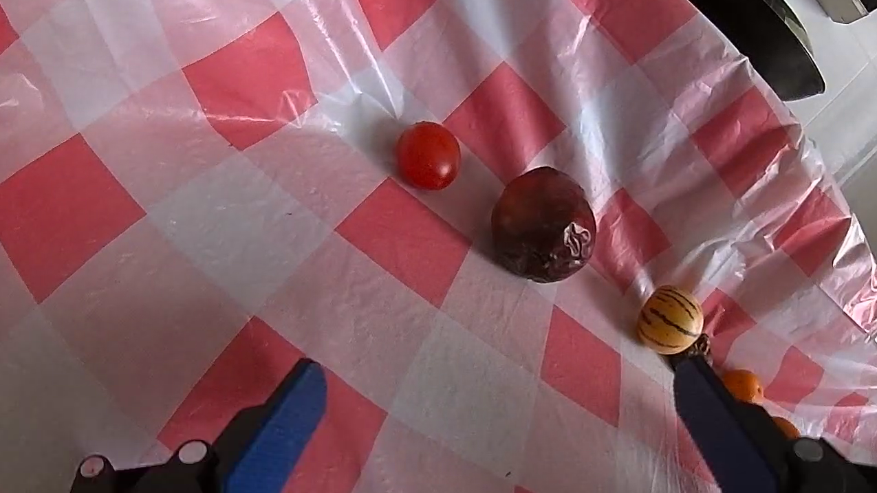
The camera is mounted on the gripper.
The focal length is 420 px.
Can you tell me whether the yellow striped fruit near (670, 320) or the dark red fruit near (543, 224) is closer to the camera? the dark red fruit
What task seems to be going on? The gripper seems to be about to pick up fruit from a checked tablecloth.
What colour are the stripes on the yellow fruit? The stripes are dark, nearly black.
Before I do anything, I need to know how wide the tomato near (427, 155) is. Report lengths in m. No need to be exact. 0.03 meters
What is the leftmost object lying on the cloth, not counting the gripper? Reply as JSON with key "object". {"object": "small red tomato"}
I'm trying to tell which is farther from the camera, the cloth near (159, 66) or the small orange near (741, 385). the small orange
